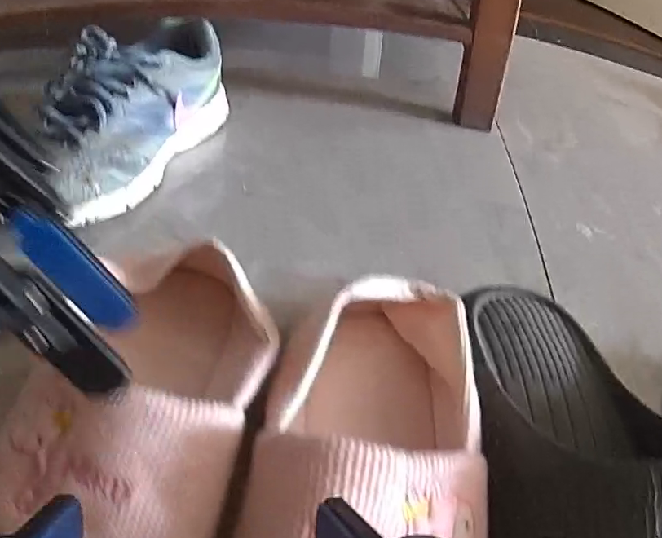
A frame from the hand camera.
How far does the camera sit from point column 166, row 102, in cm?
42.1 centimeters
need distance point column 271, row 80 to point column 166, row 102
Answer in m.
0.194 meters
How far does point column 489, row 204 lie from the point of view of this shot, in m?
0.464 meters
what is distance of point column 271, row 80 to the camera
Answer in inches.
23.3 inches
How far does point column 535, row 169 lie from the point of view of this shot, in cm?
51.9 centimeters
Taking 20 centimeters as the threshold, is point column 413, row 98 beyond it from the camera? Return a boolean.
true
